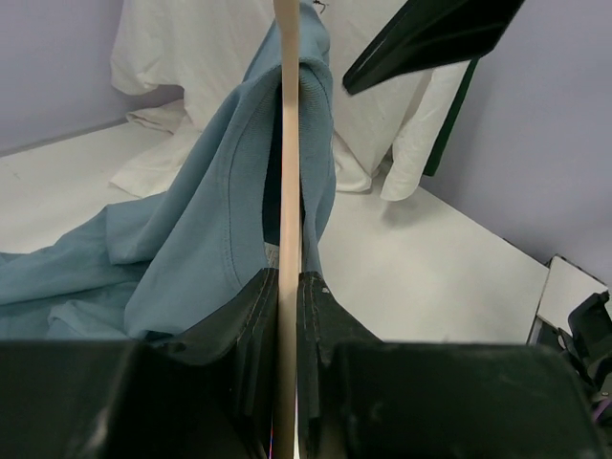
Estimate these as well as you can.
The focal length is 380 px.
depth of the spot at x=302, y=306
A. 168 mm
B. 275 mm
C. 103 mm
C
Which one is farther, camera-wise: the spot at x=209, y=33 or the spot at x=172, y=126?
A. the spot at x=172, y=126
B. the spot at x=209, y=33
A
Depth difference? the spot at x=487, y=135 vs. the spot at x=375, y=22.
A. 988 mm
B. 96 mm
C. 454 mm
D. 208 mm
D
